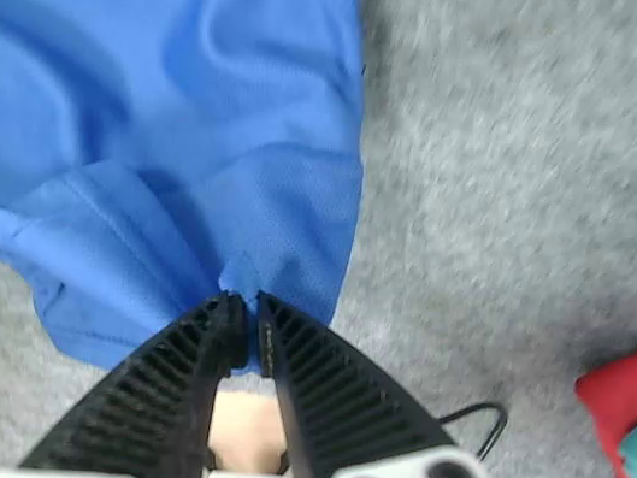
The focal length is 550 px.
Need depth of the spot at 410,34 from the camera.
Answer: 20.2 cm
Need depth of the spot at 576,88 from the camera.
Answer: 21.1 cm
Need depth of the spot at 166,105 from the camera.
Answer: 20.1 cm
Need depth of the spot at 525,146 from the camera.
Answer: 22.0 cm
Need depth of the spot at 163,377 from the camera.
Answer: 9.9 cm
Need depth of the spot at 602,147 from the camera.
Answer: 22.1 cm
